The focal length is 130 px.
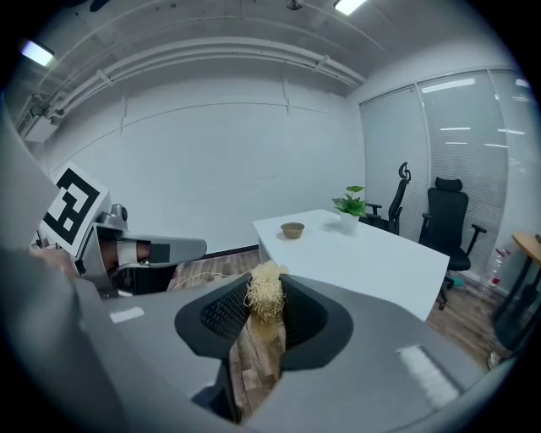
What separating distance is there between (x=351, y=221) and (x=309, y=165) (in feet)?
4.805

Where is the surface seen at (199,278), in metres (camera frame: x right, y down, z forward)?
(-0.798, 0.759, 1.288)

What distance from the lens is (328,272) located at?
13.51 inches

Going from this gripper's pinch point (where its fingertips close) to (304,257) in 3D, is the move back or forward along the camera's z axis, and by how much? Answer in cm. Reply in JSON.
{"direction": "forward", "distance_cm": 32.6}

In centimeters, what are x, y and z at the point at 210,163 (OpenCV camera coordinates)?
(-72.3, -61.8, 146.4)

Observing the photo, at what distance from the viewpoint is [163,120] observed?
1150 millimetres

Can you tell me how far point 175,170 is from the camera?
4.436ft

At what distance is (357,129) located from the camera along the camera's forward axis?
5.929ft

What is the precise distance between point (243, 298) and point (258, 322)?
0.089 ft

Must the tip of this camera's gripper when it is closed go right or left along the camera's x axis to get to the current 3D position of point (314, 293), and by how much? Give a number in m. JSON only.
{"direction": "right", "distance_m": 0.034}

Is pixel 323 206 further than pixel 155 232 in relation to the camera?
Yes

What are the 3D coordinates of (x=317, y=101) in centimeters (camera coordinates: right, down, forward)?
(79.5, -183.8, 162.9)

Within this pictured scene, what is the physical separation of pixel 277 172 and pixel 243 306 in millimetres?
1757

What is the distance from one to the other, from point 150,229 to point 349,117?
12.177 feet

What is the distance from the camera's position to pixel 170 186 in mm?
1371

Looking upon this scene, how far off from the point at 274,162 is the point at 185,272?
1.859 m

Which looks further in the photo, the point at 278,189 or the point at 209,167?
the point at 278,189

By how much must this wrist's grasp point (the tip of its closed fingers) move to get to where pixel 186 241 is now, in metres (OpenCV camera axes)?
(-0.088, -0.020, 0.025)

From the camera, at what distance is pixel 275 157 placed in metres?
1.665

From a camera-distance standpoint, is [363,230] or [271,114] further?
[271,114]

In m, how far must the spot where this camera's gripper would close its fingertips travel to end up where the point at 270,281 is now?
0.015

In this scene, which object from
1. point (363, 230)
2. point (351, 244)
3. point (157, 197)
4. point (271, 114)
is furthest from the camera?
point (271, 114)

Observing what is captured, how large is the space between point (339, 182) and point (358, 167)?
0.553m

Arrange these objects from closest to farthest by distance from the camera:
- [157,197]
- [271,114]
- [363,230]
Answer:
[363,230]
[157,197]
[271,114]

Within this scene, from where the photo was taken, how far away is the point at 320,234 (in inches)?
23.20

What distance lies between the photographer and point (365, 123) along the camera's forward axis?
1.621 meters

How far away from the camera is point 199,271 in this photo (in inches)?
56.09
